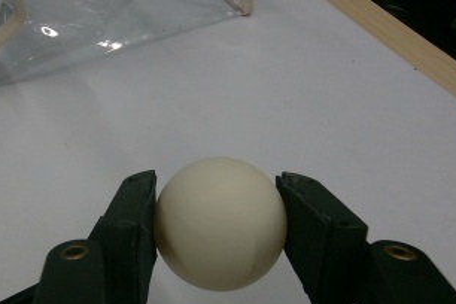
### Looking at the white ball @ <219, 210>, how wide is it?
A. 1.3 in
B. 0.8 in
A

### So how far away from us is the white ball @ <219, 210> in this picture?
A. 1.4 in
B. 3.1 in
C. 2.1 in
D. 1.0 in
B

